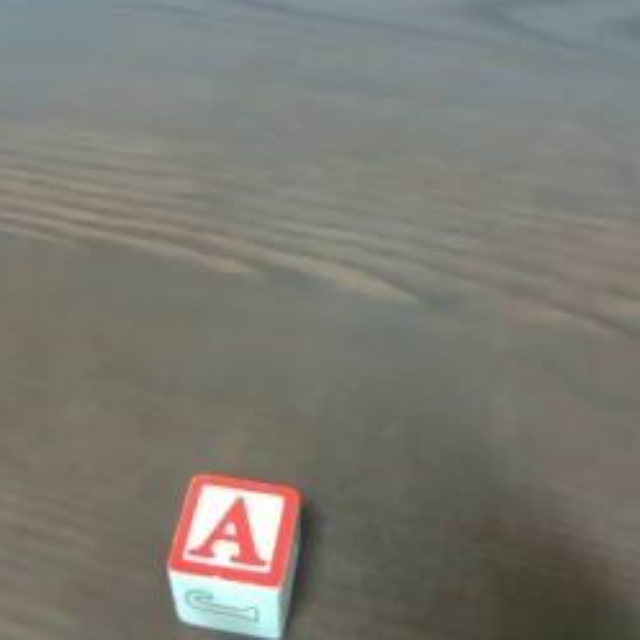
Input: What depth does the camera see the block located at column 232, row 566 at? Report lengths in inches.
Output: The depth is 8.4in.
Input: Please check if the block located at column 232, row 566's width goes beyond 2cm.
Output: yes
